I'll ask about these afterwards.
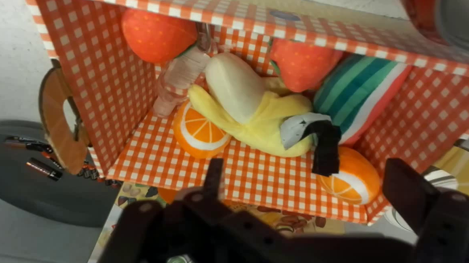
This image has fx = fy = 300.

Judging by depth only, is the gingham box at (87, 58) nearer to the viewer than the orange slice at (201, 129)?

yes

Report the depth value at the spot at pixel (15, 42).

It's about 29.8 centimeters away.

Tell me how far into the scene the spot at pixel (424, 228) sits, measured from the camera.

8.8 centimeters.

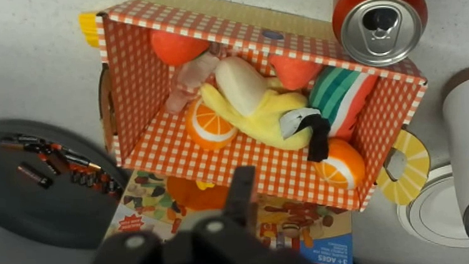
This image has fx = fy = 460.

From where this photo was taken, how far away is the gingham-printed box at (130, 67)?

Approximately 42.4 centimeters.

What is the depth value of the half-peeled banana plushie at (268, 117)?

The depth is 44.9 centimeters.

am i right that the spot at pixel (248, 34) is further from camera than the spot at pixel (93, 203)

no

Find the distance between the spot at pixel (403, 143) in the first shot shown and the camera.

Its depth is about 22.8 centimeters.

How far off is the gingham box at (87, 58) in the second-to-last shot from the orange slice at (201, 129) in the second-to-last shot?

Best guess: 10.5 centimeters.

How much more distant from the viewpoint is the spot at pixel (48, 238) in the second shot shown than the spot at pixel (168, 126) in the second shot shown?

Around 22.4 centimeters, I think.

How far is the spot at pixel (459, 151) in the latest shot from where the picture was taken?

Looks like 38.5 centimeters.

